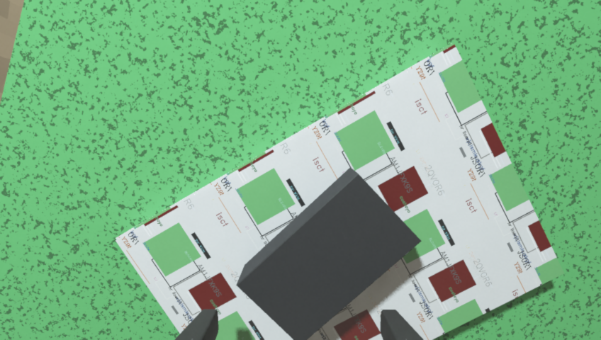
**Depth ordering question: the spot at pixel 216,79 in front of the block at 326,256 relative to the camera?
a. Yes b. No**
b.

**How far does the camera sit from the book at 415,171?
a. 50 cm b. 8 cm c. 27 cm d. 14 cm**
d.

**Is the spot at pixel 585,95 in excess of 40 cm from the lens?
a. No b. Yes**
a.

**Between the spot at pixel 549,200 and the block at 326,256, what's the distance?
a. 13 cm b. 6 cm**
a.

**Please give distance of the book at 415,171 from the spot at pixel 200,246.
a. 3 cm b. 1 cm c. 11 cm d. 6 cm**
c.

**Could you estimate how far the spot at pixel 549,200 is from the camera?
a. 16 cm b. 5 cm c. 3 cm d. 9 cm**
a.

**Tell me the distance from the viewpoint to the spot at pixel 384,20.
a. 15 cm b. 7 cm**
a.

